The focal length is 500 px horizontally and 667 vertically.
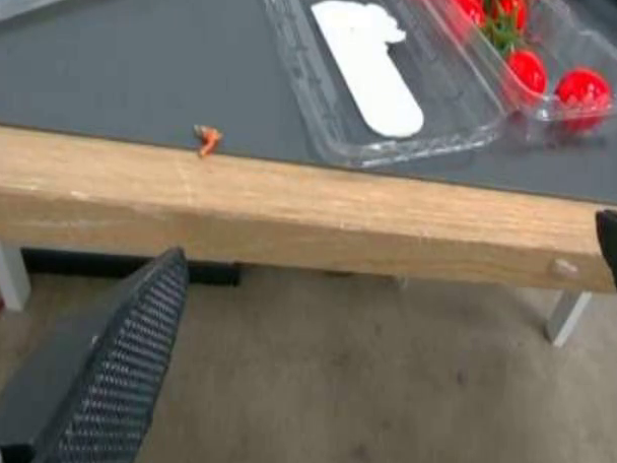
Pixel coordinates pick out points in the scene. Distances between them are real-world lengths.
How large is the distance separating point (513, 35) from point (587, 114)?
0.283ft

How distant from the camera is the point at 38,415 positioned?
7.5 cm

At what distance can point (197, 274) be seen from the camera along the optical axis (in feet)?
3.759

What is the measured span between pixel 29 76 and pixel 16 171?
0.054 metres

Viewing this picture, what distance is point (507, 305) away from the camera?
1.239 metres

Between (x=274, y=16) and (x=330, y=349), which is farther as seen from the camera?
(x=330, y=349)

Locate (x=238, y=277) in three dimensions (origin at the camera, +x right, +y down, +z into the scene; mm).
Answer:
(-156, 79, 1161)

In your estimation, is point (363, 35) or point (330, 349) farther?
point (330, 349)

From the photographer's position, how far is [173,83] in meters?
0.261

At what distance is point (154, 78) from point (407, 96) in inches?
5.38

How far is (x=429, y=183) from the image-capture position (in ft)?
0.788

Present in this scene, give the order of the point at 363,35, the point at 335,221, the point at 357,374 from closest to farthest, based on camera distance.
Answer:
the point at 335,221 → the point at 363,35 → the point at 357,374

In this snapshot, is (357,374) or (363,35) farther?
(357,374)

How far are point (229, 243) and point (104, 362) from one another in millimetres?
134

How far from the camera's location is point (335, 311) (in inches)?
45.18

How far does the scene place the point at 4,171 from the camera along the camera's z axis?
0.211m

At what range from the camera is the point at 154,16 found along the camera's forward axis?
11.87 inches

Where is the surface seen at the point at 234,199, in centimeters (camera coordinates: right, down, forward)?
(-3.1, -1.1, 21.7)

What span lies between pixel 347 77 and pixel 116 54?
127 mm

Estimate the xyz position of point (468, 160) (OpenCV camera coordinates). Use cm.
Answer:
(8.5, -2.8, 25.3)

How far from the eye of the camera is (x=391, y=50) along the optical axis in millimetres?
305

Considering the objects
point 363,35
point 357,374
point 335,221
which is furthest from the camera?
point 357,374

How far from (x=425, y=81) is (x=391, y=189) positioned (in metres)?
0.077
